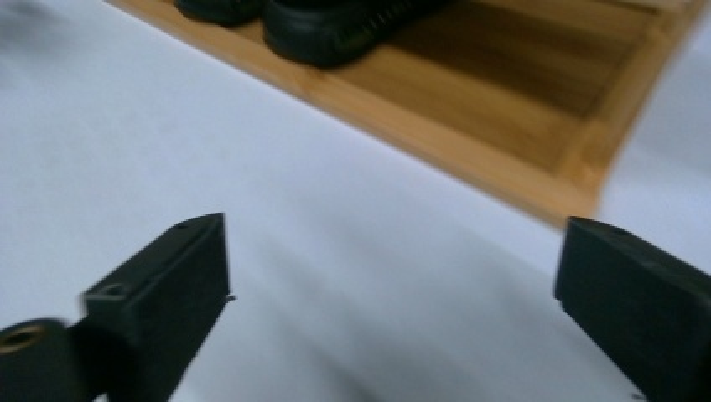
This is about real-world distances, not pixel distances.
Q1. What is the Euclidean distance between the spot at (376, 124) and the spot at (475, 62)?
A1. 85 mm

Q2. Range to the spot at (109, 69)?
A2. 257 mm

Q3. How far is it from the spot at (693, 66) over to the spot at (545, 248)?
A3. 173 mm

